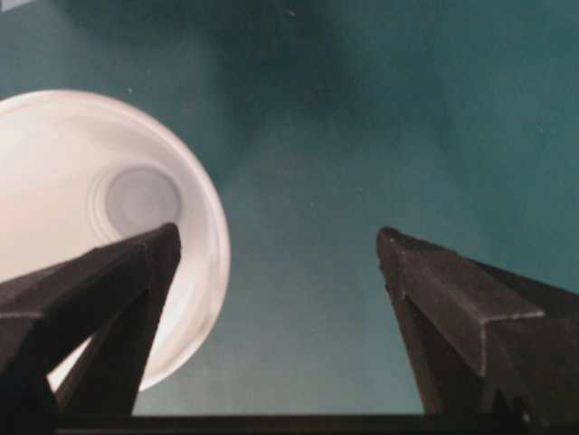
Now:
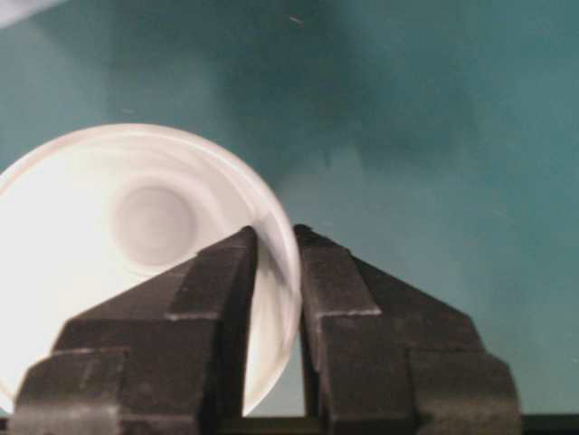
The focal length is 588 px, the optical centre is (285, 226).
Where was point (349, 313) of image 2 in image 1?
on the gripper
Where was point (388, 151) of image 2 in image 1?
[370, 142]
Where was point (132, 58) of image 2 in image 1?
[133, 39]
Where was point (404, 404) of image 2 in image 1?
on the gripper
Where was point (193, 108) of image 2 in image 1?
[188, 90]
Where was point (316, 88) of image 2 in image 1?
[305, 78]
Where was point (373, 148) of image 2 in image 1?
[356, 138]
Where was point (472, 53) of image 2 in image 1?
[452, 54]
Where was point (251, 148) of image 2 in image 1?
[242, 131]
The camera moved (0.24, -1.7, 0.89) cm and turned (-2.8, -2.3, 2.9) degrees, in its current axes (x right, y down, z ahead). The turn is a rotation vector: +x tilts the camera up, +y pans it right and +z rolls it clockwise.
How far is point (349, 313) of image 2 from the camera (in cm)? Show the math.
Same point in image 1: it moves with the camera, so can't triangulate
Estimated depth ≈ 9.2 cm
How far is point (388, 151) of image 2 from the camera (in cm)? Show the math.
Same point in image 1: (370, 142)
Lens distortion: small
Without the rotation = (370, 142) rotated by (2.8, 2.3, -2.9) degrees = (390, 107)
Parallax in y = 107 − 151 = -44 px
Pixels from centre = 107 − 226 = -119 px
Depth = (focal length × move down − pixels from centre × move ahead) / parallax = (588 × (-1.7) − (-119) × 0.89) / (-44) = (-999.6 − (-105.91)) / (-44) = -893.69 / (-44) = 20.3 cm
